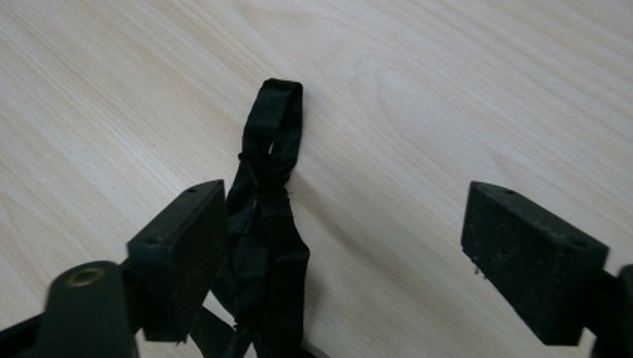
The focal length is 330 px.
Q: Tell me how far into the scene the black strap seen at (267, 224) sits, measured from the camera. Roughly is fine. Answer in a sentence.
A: The black strap seen at (267, 224) sits 5 inches from the camera.
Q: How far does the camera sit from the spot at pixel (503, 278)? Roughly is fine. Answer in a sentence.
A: The spot at pixel (503, 278) has a depth from the camera of 3 inches.
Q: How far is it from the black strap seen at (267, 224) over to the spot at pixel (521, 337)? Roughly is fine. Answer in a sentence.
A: The straight-line distance between the black strap seen at (267, 224) and the spot at pixel (521, 337) is 5 inches.
